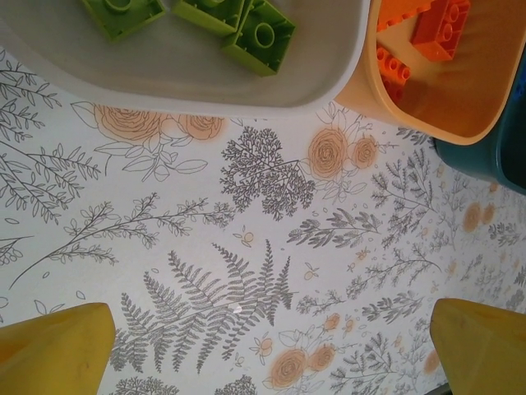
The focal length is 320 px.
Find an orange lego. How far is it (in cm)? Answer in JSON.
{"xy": [439, 29], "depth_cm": 25.1}
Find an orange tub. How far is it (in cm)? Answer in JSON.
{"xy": [454, 100], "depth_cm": 27.3}
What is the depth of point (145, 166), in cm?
18.7
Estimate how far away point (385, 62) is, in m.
0.232
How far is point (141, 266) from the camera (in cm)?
19.9
